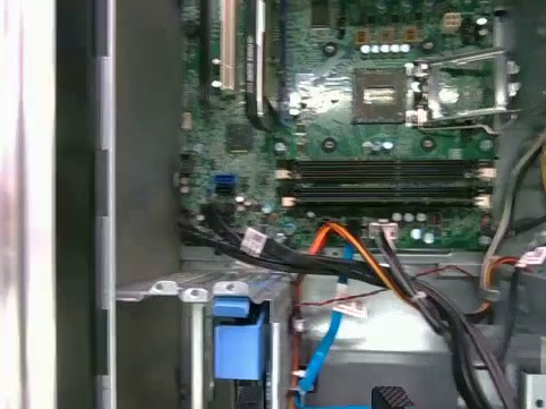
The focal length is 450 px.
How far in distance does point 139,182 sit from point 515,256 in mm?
257

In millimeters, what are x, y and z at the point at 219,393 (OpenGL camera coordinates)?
(-27, -95, -220)

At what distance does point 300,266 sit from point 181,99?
17.4 centimetres

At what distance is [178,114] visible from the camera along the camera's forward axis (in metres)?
0.36

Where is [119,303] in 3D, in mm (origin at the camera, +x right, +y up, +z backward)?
(-89, -57, -261)

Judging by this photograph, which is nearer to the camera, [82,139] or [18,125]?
[82,139]

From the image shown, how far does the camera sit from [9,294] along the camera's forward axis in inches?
16.16

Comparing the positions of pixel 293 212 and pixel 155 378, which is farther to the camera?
pixel 293 212

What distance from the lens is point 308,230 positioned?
35.3 centimetres

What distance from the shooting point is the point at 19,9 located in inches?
16.69

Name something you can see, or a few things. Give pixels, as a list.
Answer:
- bright blue flat data cable (315, 357)

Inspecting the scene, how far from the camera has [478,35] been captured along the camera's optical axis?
34.1 centimetres

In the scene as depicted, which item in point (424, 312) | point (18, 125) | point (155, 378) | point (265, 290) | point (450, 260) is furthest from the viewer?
point (18, 125)

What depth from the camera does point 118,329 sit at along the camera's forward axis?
0.26 metres

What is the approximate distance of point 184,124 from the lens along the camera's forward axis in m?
0.37

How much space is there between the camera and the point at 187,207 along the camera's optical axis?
0.37 m

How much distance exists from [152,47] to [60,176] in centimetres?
12.2

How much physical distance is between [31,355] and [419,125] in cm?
39.0
